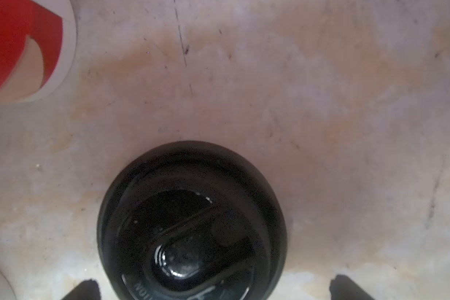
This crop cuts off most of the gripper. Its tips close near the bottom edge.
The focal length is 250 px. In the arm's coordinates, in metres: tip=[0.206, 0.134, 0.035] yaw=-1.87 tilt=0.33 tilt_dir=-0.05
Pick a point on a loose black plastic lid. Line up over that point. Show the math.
Loose black plastic lid: pixel (191, 238)
Going straight down, the gripper lands at: (216, 281)
Error right in the picture ~ -0.012 m
Error up in the picture ~ 0.017 m
Picture right, in the arm's axes = (cos(yaw), sin(yaw)) = (cos(-1.87), sin(-1.87)) = (-0.295, -0.956)
Picture up, in the arm's axes = (-sin(yaw), cos(yaw)) = (0.956, -0.295)
Move = error right * picture right + error up * picture up = -0.012 * (-0.295, -0.956) + 0.017 * (0.956, -0.295) = (0.020, 0.006) m
New position = tip + move = (0.206, 0.134) + (0.020, 0.006) = (0.226, 0.140) m
Distance to move = sqrt(0.020**2 + 0.006**2) = 0.021 m
Lined up already (within 0.02 m)? 0.021 >= 0.02, so no
